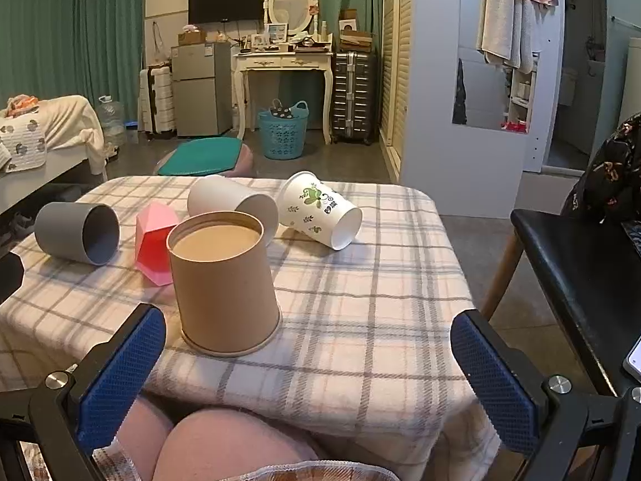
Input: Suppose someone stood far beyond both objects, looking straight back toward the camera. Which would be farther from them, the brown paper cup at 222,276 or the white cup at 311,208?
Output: the brown paper cup
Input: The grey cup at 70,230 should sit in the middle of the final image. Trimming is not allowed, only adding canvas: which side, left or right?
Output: left
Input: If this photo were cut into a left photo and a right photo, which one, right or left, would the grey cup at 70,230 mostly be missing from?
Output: right
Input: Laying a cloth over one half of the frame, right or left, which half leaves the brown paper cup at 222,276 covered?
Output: left
